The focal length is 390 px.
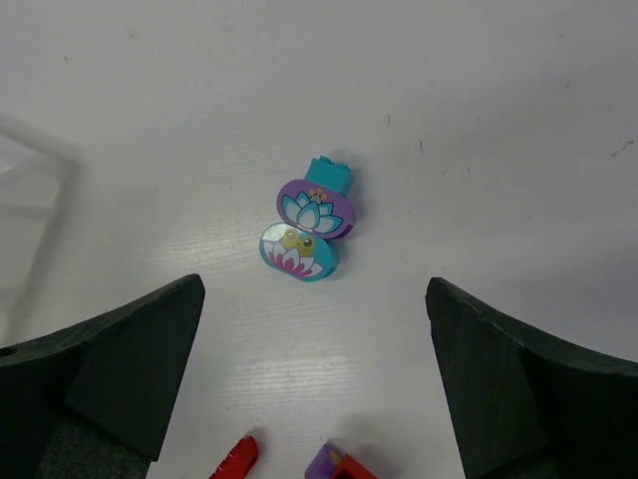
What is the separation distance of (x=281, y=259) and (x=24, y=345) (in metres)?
0.237

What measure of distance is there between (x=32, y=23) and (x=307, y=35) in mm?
311

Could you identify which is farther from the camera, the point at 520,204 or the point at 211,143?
the point at 211,143

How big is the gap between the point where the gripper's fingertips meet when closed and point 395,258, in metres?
0.192

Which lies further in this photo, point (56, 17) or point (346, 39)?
point (56, 17)

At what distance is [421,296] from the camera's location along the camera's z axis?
0.325 metres

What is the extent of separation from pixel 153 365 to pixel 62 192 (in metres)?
0.383

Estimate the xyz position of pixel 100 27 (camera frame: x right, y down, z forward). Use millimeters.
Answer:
(-234, -217, 400)

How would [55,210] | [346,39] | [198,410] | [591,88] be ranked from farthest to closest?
1. [55,210]
2. [198,410]
3. [346,39]
4. [591,88]

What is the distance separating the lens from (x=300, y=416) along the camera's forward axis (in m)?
0.345

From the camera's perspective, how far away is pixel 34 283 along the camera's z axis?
1.350 ft

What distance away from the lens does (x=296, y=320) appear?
13.70 inches

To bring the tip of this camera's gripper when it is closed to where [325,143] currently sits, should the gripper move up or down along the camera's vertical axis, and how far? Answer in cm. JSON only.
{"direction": "up", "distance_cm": 10.2}

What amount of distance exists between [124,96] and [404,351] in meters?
0.366

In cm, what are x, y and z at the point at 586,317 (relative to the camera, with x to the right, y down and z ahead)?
(20.0, 6.2, 29.8)

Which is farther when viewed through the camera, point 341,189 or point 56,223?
point 56,223

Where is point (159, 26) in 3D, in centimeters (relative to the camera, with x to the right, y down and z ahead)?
(-16.7, -21.0, 38.5)

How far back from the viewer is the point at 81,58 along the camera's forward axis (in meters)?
0.404

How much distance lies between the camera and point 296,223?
1.045ft

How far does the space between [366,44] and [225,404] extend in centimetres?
34.8

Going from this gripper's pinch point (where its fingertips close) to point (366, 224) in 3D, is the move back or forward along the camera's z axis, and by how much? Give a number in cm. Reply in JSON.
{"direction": "forward", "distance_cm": 18.7}

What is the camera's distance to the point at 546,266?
30.5 centimetres

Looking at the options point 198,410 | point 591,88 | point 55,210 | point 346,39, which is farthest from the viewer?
point 55,210

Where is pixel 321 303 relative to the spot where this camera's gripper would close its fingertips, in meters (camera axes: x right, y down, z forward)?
(0.001, 0.039, 0.194)

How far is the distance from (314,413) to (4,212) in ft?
1.107

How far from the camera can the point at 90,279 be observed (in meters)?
0.397

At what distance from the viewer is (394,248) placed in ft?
1.086
